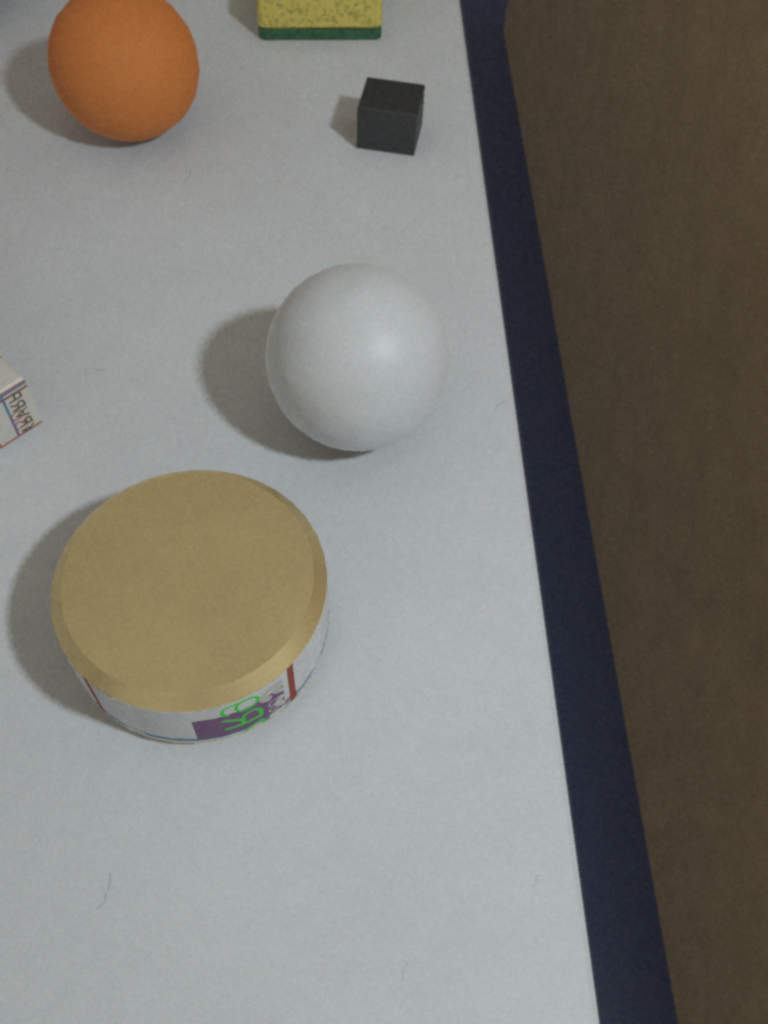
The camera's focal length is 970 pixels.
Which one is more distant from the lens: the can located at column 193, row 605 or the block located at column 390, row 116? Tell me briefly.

Probably the block.

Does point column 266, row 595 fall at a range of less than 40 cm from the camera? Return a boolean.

True

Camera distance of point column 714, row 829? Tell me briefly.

89.8 cm, roughly.

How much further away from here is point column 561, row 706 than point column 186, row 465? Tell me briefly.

Roughly 82.5 cm.

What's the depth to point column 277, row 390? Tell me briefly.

That's 33.7 cm.

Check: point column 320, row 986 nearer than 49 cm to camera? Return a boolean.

True

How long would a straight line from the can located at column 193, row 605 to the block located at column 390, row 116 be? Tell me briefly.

Around 27.0 cm, point to point.

